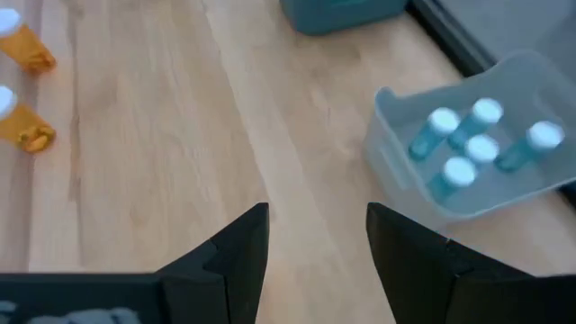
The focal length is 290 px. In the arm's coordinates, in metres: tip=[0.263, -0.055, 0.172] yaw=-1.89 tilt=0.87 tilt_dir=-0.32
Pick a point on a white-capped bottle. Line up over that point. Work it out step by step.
White-capped bottle: at (487, 112)
Where the gripper would land: (300, 281)
Error right in the image ≈ 0.185 m
Error up in the image ≈ 0.147 m
Image right, in the arm's axes = (cos(yaw), sin(yaw)) = (cos(-1.89), sin(-1.89)) = (-0.314, -0.949)
Image up, in the arm's axes = (-sin(yaw), cos(yaw)) = (0.949, -0.314)
Move = error right × image right + error up × image up = 0.185 × (-0.314, -0.949) + 0.147 × (0.949, -0.314) = (0.081, -0.222) m
New position = tip + move = (0.263, -0.055) + (0.081, -0.222) = (0.344, -0.277) m
Length of the move = √(0.081² + (-0.222)²) = 0.236 m
Lined up to begin with (within 0.02 m)? 0.236 ≥ 0.02, so no
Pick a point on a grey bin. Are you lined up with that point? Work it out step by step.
Grey bin: at (523, 82)
Where the gripper would land: (300, 281)
Error right in the image ≈ 0.245 m
Error up in the image ≈ 0.193 m
Image right, in the arm's axes = (cos(yaw), sin(yaw)) = (cos(-1.89), sin(-1.89)) = (-0.314, -0.949)
Image up, in the arm's axes = (-sin(yaw), cos(yaw)) = (0.949, -0.314)
Move = error right × image right + error up × image up = 0.245 × (-0.314, -0.949) + 0.193 × (0.949, -0.314) = (0.106, -0.293) m
New position = tip + move = (0.263, -0.055) + (0.106, -0.293) = (0.369, -0.348) m
Length of the move = √(0.106² + (-0.293)²) = 0.312 m
Lined up (within 0.02 m)? 0.312 ≥ 0.02, so no
